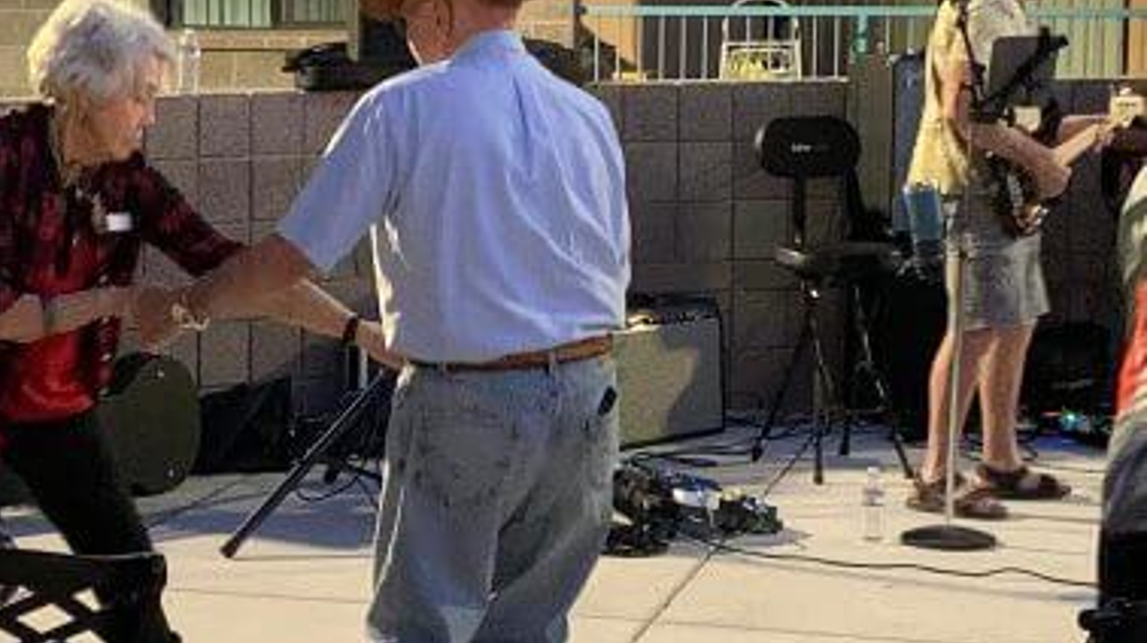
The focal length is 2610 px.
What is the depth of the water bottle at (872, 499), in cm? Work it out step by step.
Opposite edges: (872, 466), (872, 541)
Actual size ≈ 23.9 cm
Size in the image = 541 - 466 = 75 px
Distance from the camera = focal length · actual size / size in the image = 2610 · 23.9 / 75 = 831.7 cm
